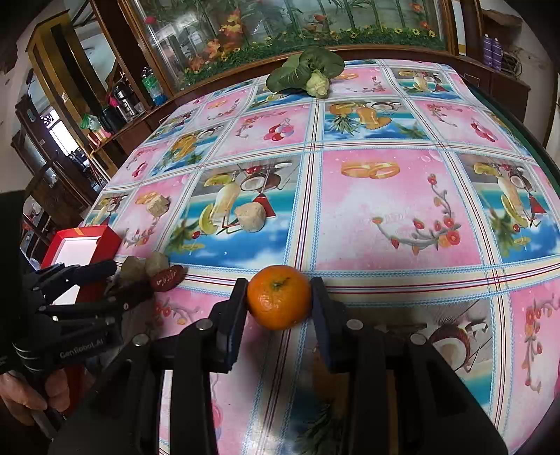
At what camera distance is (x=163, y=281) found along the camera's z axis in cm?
15.1

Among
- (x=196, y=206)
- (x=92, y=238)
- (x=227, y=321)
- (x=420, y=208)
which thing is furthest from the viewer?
(x=92, y=238)

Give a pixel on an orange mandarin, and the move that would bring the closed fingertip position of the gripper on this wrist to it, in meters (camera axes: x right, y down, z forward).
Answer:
(279, 300), offset (0.000, -0.004, -0.031)

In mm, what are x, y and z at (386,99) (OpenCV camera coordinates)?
(166, -201, 253)

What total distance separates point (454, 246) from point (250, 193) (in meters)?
0.177

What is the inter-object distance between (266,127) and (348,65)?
10.77 inches

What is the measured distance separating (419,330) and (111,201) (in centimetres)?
46.3

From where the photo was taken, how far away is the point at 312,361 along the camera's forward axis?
0.333ft

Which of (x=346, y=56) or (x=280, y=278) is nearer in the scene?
(x=280, y=278)

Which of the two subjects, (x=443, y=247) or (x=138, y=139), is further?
(x=138, y=139)

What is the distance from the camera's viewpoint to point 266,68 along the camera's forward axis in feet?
3.044

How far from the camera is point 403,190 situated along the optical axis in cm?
15.0

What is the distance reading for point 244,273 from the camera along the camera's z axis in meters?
0.148

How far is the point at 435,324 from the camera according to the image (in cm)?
8.9

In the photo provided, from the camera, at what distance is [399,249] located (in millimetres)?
124

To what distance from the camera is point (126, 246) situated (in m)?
0.217

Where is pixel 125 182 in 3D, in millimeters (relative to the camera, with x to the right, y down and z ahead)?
(-299, -95, 339)

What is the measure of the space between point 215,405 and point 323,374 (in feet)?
0.226
